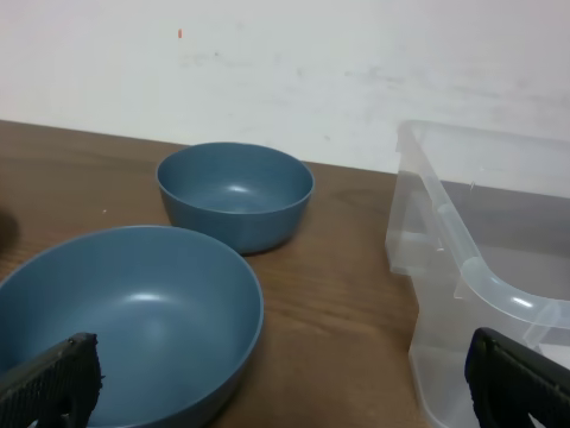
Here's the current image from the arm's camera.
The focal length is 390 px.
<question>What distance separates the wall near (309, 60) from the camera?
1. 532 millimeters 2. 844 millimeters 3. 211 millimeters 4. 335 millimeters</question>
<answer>1. 532 millimeters</answer>
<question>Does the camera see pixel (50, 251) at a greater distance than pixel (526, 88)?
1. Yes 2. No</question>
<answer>2. No</answer>
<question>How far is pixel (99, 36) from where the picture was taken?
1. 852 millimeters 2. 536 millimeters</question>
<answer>2. 536 millimeters</answer>
